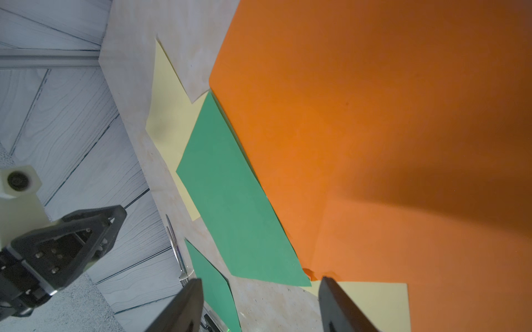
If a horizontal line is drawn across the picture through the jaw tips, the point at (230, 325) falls below it.
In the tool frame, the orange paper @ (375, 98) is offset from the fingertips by 5.4 centimeters right, 7.8 centimeters up and 3.3 centimeters forward.
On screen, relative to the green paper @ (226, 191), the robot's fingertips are lower.
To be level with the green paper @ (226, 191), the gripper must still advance 13.7 centimeters.
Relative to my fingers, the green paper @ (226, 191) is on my left.
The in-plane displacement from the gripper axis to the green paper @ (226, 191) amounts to 4.7 centimeters left and 3.5 centimeters down.
